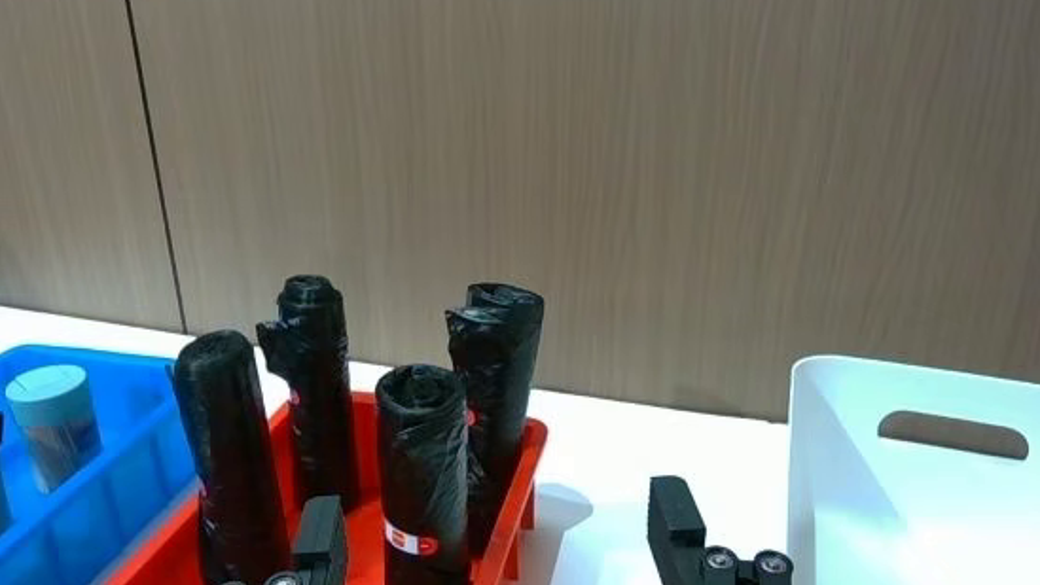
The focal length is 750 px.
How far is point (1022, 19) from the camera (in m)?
0.459
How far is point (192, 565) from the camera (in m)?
0.402
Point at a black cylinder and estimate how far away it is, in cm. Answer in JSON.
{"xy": [421, 398], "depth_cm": 34.3}
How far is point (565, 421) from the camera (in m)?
0.616
